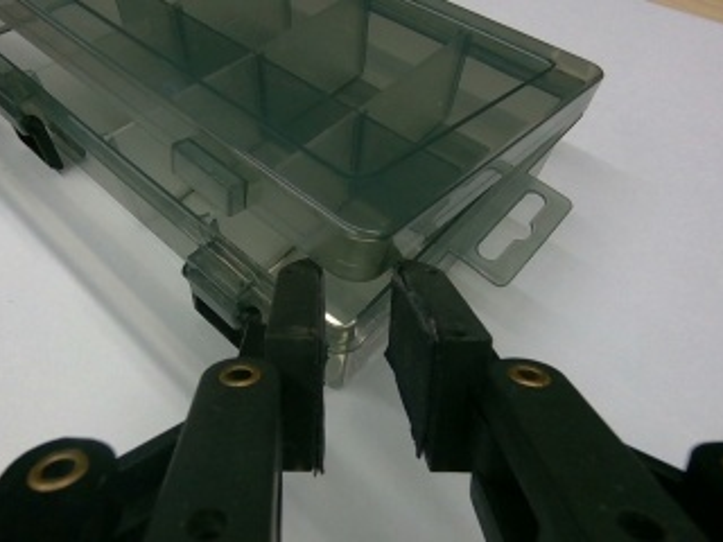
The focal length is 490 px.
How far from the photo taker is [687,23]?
28.1 cm

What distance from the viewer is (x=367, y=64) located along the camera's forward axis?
221 millimetres

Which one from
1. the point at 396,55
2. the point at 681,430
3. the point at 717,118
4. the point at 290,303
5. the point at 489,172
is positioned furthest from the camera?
the point at 717,118

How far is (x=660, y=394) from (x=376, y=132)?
11.7cm

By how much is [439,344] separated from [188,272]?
7.5cm

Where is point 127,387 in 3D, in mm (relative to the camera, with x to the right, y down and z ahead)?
(-70, 35, 142)

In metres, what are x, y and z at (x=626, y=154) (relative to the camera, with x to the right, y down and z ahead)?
(0.111, -0.049, 0.218)

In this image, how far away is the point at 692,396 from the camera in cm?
15.6

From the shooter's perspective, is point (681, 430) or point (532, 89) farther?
point (532, 89)

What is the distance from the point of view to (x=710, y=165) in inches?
8.51

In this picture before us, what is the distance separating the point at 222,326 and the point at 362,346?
56mm

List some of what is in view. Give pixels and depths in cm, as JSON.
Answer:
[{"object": "box", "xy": [290, 91], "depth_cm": 17.2}]

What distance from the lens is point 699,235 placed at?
0.194 m

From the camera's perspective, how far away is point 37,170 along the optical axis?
0.189 metres

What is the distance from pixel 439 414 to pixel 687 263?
153 millimetres

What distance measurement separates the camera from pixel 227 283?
0.364ft

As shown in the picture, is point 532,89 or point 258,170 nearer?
point 258,170

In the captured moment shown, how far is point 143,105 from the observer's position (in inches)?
5.30
